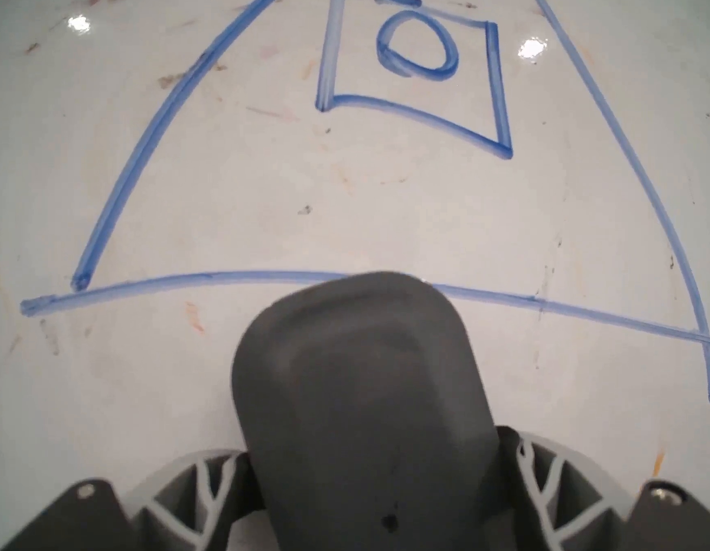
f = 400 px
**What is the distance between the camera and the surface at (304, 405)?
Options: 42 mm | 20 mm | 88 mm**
88 mm

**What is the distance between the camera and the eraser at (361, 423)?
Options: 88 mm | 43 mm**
88 mm

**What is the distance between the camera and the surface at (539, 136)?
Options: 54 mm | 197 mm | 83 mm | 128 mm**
128 mm

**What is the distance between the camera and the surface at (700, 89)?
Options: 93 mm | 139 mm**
139 mm

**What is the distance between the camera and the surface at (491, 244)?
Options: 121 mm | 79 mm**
121 mm

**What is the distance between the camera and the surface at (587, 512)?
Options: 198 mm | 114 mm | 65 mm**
65 mm

